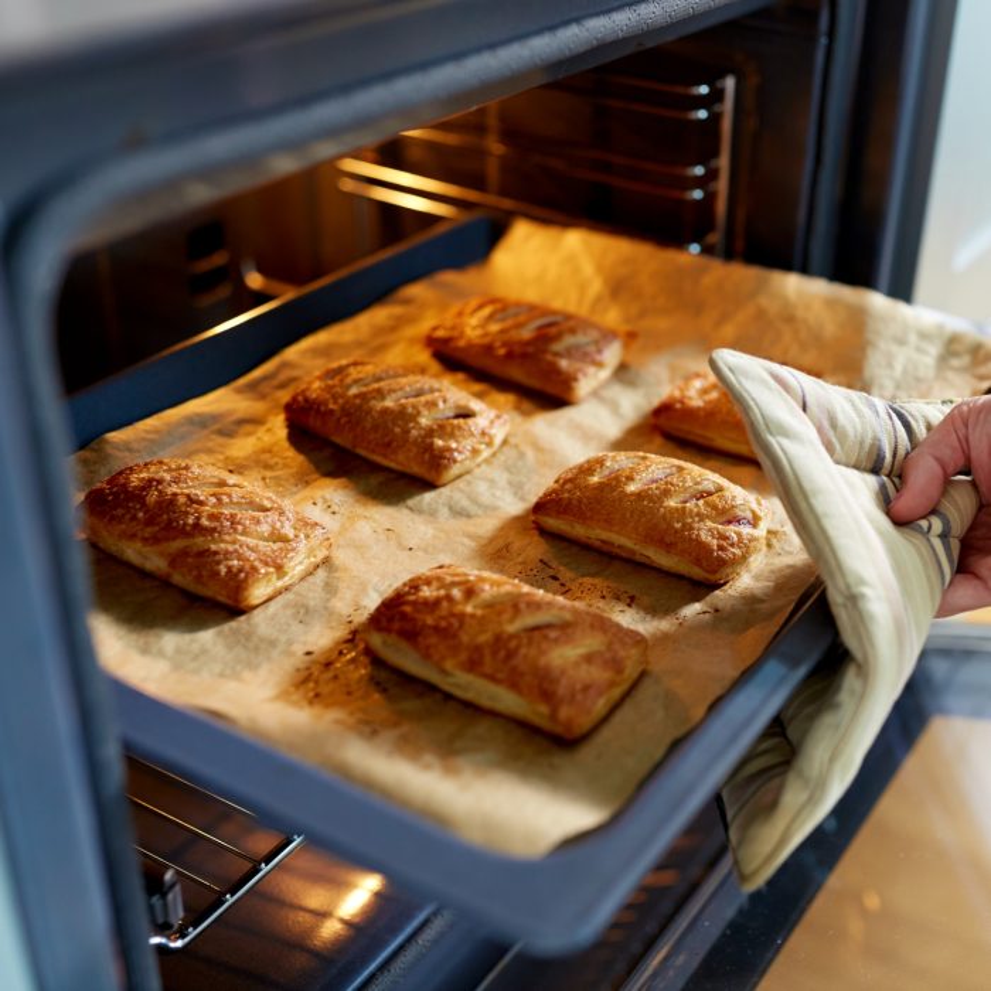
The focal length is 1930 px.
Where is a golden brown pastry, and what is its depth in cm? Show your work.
Position in the image: (507, 649)
Opposite edges: (374, 612), (632, 683)
Span in pixels = √((632 − 374)² + (683 − 612)²) = 268 px
True span ≈ 11.5 cm
Distance = focal length × true span / span in pixels = 1930 × 11.5 / 268 = 82.8 cm
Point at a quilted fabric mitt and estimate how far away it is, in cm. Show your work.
Position in the image: (860, 583)
Opposite edges: (758, 885), (855, 392)
Span in pixels = √((855 − 758)² + (885 − 392)²) = 502 px
True span ≈ 21.4 cm
Distance = focal length × true span / span in pixels = 1930 × 21.4 / 502 = 82.3 cm
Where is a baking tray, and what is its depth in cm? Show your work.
Position in the image: (364, 817)
Opposite edges: (166, 353), (619, 908)
Span in pixels = √((619 − 166)² + (908 − 353)²) = 716 px
True span ≈ 27.3 cm
Distance = focal length × true span / span in pixels = 1930 × 27.3 / 716 = 73.6 cm
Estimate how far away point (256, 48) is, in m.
0.62
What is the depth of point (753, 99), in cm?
111.0
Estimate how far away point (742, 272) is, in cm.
117.0
